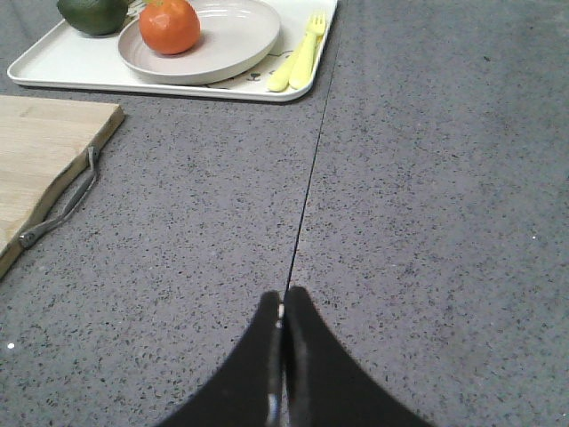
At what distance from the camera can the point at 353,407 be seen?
0.064 m

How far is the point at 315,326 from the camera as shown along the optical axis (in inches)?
3.62

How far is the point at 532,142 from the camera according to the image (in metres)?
0.396

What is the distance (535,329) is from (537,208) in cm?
10.8

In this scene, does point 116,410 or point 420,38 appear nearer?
point 116,410

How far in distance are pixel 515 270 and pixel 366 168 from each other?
14.3 centimetres

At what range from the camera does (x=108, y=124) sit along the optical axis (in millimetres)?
443

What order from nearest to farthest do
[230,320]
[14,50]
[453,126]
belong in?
[230,320] → [453,126] → [14,50]

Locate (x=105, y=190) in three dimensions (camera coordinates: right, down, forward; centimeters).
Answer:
(-15.9, -1.1, 39.7)

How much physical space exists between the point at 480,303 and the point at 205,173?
24.8 centimetres

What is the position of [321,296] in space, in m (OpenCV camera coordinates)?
(0.028, 0.065, 0.307)

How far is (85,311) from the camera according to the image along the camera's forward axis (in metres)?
0.312

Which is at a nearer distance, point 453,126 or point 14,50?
point 453,126

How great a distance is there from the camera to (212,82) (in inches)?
19.29

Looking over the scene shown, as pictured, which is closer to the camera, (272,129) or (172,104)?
(272,129)

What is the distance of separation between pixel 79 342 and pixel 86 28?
0.452 metres

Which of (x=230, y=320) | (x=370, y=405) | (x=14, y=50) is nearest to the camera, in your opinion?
(x=370, y=405)

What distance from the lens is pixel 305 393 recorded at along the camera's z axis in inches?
2.73

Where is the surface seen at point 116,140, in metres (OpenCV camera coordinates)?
(-0.168, -0.064, 0.447)

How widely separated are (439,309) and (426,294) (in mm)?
13

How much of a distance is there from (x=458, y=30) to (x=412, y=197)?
0.971 ft

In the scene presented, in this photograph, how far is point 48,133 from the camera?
0.437 metres

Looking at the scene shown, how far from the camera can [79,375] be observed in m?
0.281
